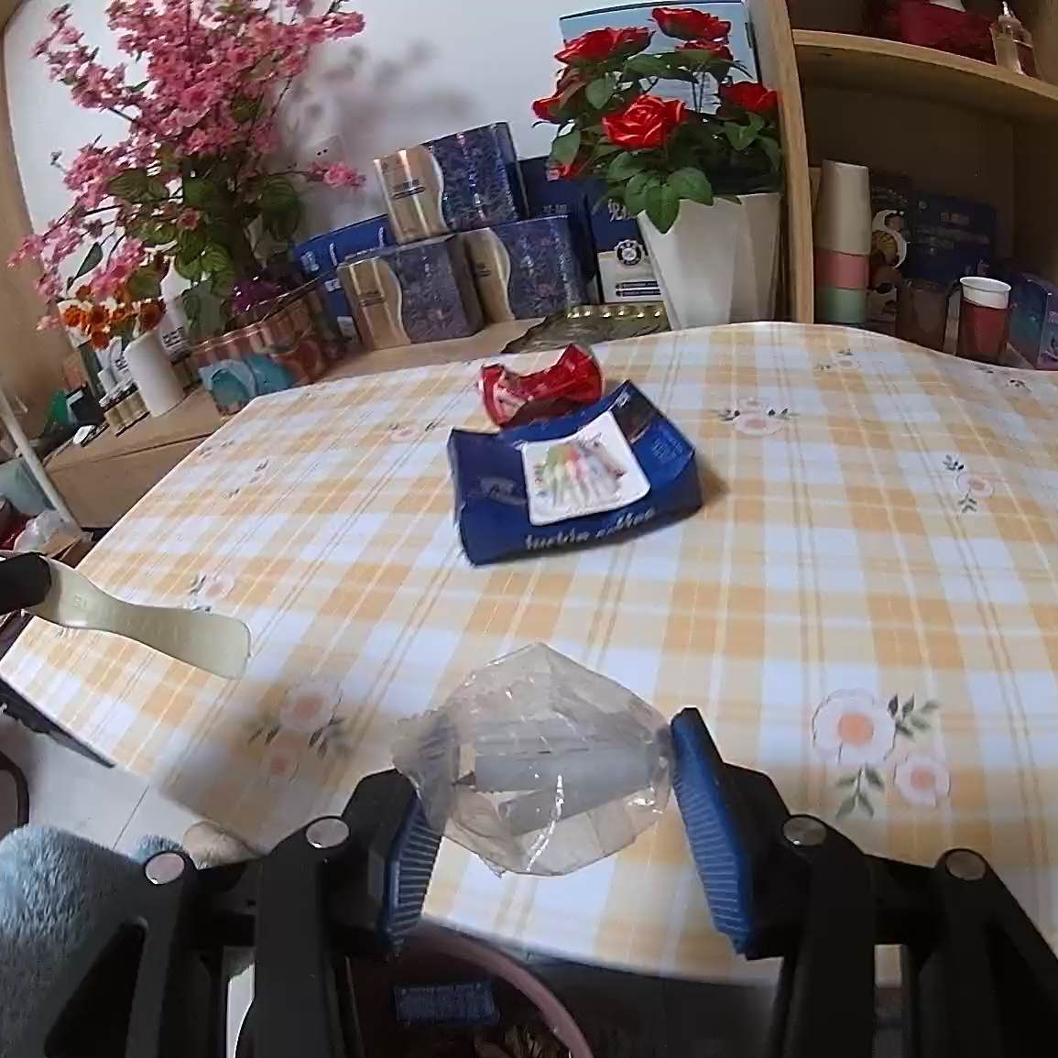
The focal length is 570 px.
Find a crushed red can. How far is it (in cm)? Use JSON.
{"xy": [516, 398], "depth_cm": 42.2}
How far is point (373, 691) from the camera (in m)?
0.28
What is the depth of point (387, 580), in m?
0.34
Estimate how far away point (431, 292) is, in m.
0.77
